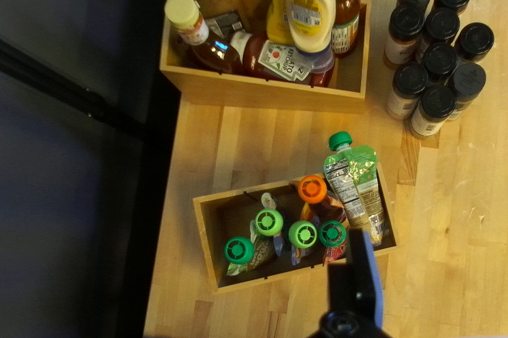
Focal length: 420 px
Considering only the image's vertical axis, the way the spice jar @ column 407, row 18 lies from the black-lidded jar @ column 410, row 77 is up.
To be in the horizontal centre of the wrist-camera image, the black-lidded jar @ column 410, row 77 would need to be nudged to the left.
